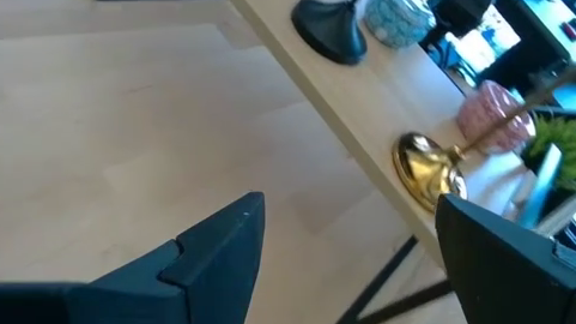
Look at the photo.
[request] For alignment with the black holder seen at [325, 22], how much vertical motion in the tool frame does the gripper need? Report lengths in inches. Reply in plain English.
[reply] Approximately 1.6 inches up.
[request] How far must the end effector move forward until its tips are level with the black holder seen at [325, 22]? Report lengths in inches. Reply in plain English.
[reply] 8.2 inches ahead.
[request] The gripper needs to line up with the black holder seen at [325, 22]; what side-to-side move does that take? Report lengths in inches. Reply in plain English.
[reply] Just about 0.1 inches to the left.
